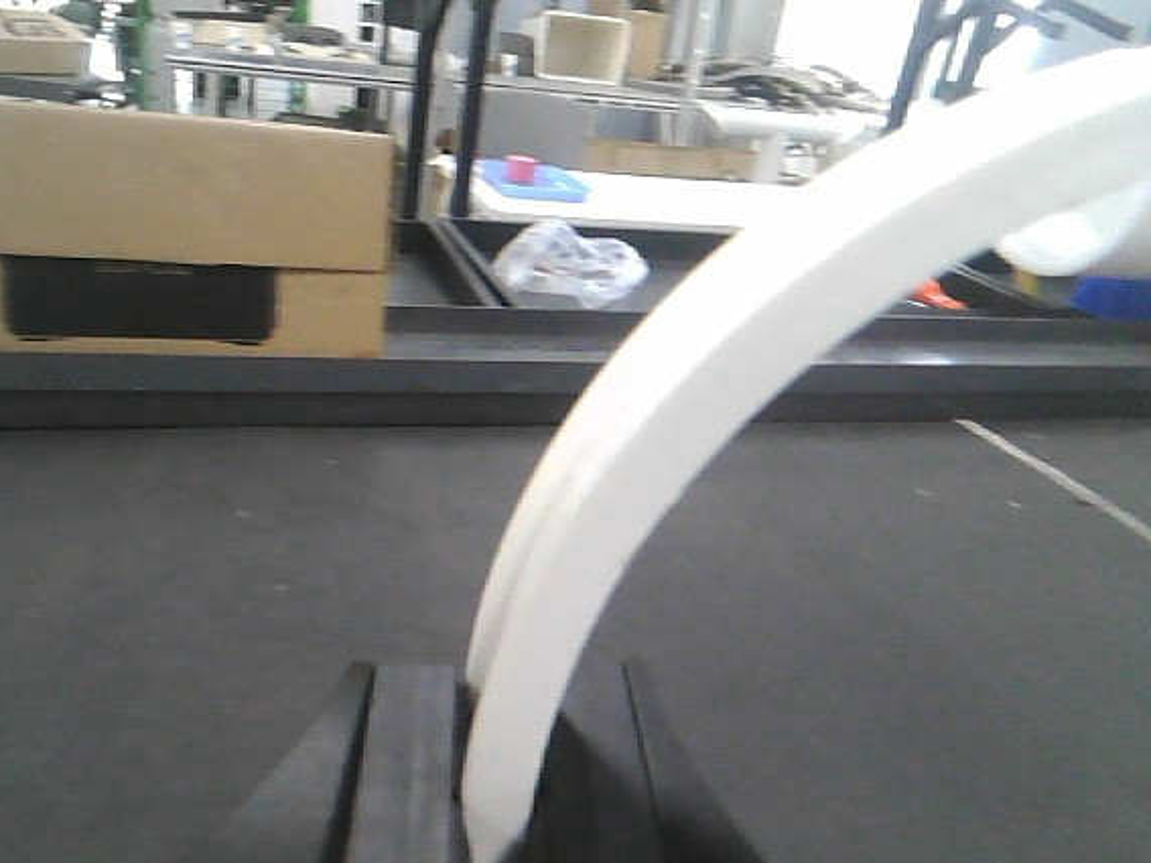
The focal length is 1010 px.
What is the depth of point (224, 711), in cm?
63.9
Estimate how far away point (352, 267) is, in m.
0.967
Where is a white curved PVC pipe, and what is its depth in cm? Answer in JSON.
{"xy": [1026, 151], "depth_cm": 8.4}
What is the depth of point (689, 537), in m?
0.913
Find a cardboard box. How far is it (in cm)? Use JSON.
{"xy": [21, 224], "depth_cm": 86.7}
